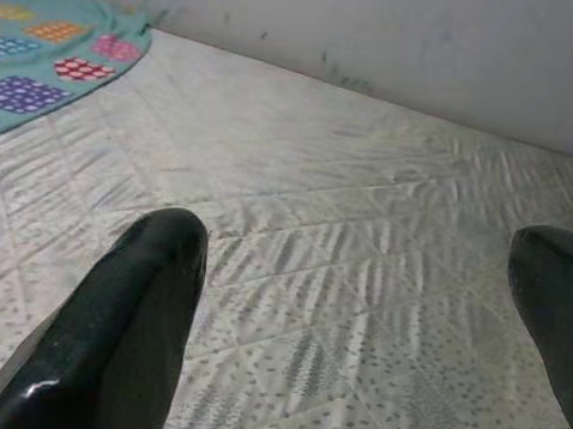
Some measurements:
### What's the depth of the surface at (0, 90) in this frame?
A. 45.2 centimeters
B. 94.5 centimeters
B

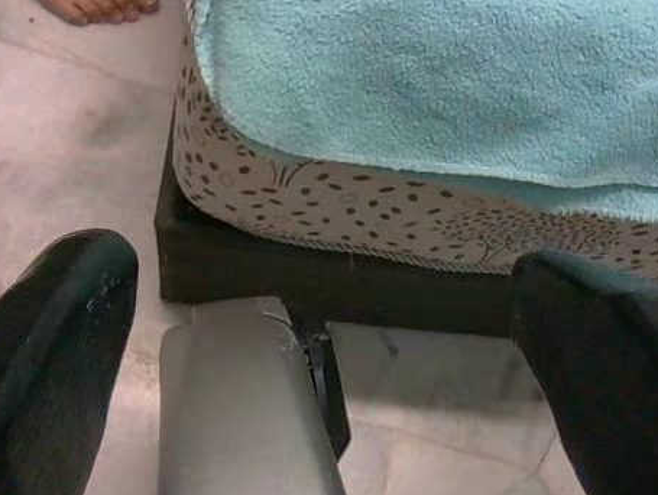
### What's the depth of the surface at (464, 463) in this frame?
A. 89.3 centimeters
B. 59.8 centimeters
B

